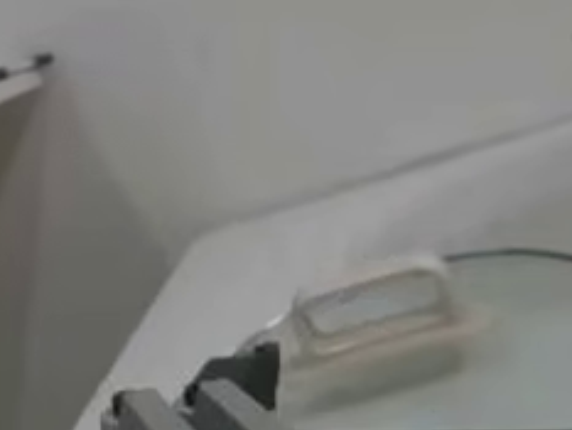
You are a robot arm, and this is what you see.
which is nearer, the spot at (165,301) or the spot at (82,104)
[A] the spot at (165,301) [B] the spot at (82,104)
[A] the spot at (165,301)
Which is nearer to the camera, would you say: the white handle at (374,323) or the spot at (330,264)?
[A] the white handle at (374,323) [B] the spot at (330,264)
[A] the white handle at (374,323)
Depth order question: does the spot at (548,202) come after the spot at (263,124) going away from the camera?
[A] Yes [B] No
[B] No
Along the viewing direction, how far away is the spot at (317,256)?
[A] 26.2 in [B] 117.4 in [C] 55.5 in
[A] 26.2 in
How much distance separates the camera from the spot at (72,79)?
[A] 59.7 in [B] 33.0 in
[B] 33.0 in
